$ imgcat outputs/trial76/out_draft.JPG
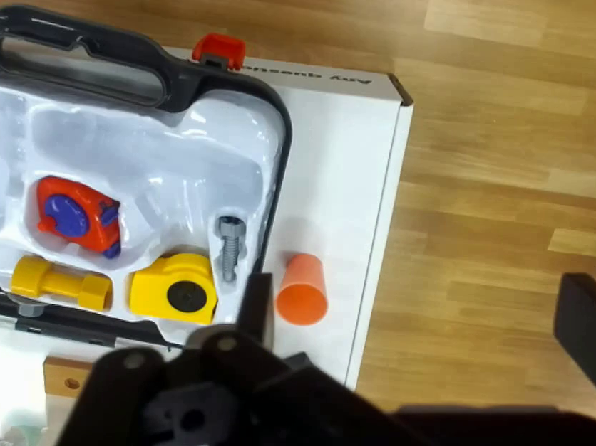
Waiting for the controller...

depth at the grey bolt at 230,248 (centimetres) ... 37.7
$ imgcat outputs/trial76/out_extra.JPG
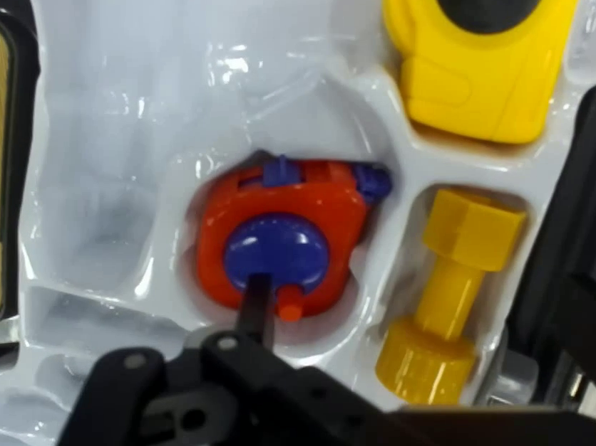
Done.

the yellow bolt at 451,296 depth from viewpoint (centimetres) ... 14.9
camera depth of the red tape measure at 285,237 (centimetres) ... 15.9
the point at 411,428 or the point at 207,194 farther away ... point at 207,194
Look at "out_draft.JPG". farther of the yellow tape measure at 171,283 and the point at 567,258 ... point at 567,258
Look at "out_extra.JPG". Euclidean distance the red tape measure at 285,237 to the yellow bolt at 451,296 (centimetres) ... 5.2
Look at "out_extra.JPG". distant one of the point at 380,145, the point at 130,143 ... point at 130,143
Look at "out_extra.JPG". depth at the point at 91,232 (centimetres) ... 18.5
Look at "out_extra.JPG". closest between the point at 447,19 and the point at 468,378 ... point at 447,19
